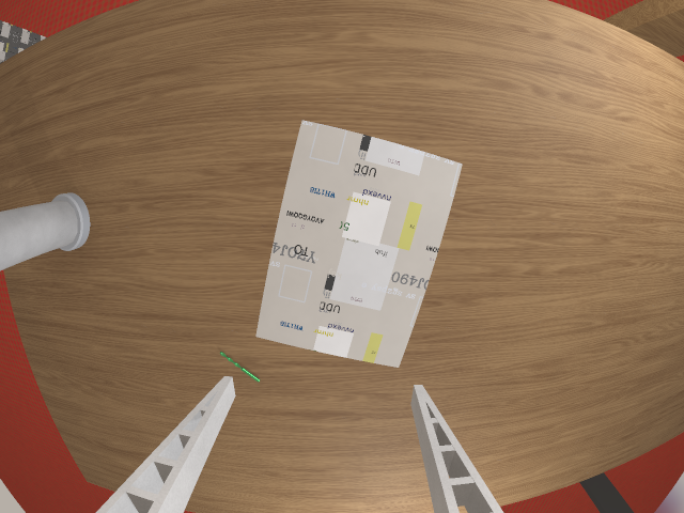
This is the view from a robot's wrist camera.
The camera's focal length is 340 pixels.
fingers to the drill bit forward along the gripper's pointing direction - 28.3 cm.
in-plane offset from the gripper axis to point <386, 224> - 5.8 cm right; 3.0 cm up.
nearest fingertip candidate point <480, 389> vs point <384, 280> - Point <384, 280>.
fingertip centering move for the sheet of paper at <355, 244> - 1.9 cm right; 0.5 cm up.
the drill bit side-to-side offset from the jaws - 14.3 cm left.
approach-axis distance from the jaw tips to the sheet of paper - 29.6 cm.
fingers to point <386, 224> forward along the gripper's pointing direction - 29.7 cm.
